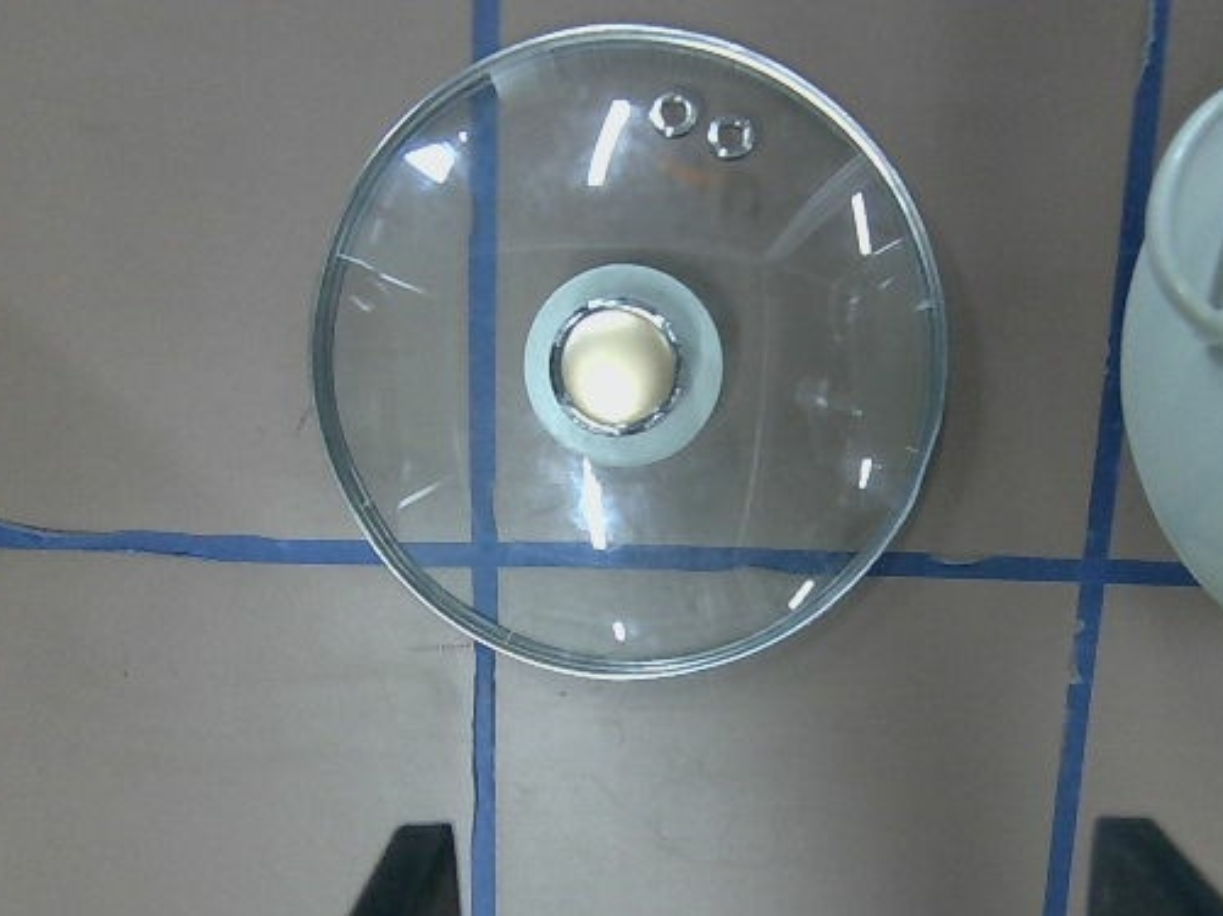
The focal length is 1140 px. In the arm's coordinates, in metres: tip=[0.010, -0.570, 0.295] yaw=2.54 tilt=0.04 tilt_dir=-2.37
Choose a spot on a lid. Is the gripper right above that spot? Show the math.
Lid: at (452, 389)
Spot straight below the gripper: (732, 555)
Offset right in the image ~ -0.106 m
Offset up in the image ~ 0.066 m
Image right, in the arm's axes = (cos(yaw), sin(yaw)) = (cos(2.54), sin(2.54)) = (-0.824, 0.566)
Image up, in the arm's axes = (-sin(yaw), cos(yaw)) = (-0.566, -0.824)
Move = offset right * image right + offset up * image up = -0.106 * (-0.824, 0.566) + 0.066 * (-0.566, -0.824) = (0.050, -0.114) m
New position = tip + move = (0.010, -0.570) + (0.050, -0.114) = (0.060, -0.684) m
Length of the move = sqrt(0.050**2 + (-0.114)**2) = 0.124 m
Lined up (within 0.02 m)? 0.124 >= 0.02, so no
